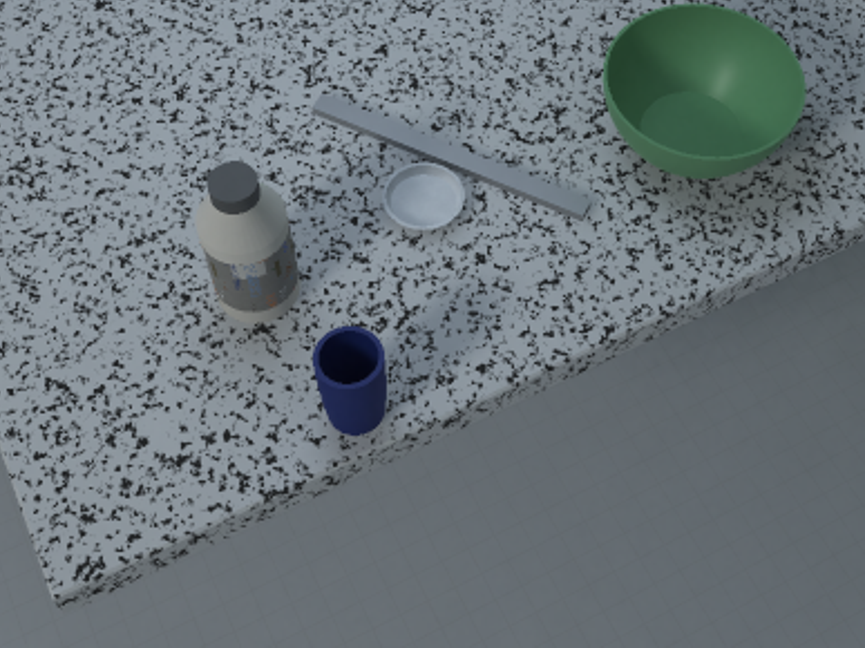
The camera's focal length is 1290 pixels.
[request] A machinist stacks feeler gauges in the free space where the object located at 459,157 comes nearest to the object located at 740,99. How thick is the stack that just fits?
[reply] 5 cm
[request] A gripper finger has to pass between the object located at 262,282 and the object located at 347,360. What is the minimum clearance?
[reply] 6 cm
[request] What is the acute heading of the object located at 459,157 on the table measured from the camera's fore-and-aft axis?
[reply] 61 deg
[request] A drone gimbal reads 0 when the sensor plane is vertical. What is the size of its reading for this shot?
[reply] 61 deg
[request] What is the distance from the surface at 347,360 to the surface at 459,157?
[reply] 19 cm
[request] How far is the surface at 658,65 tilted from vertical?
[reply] 36 deg
